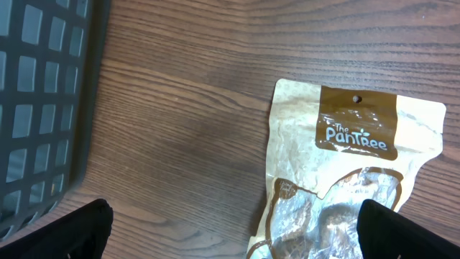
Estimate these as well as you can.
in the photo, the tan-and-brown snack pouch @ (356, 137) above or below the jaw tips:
above
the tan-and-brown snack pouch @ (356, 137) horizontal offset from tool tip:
11 cm right
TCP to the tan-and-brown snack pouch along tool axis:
11 cm
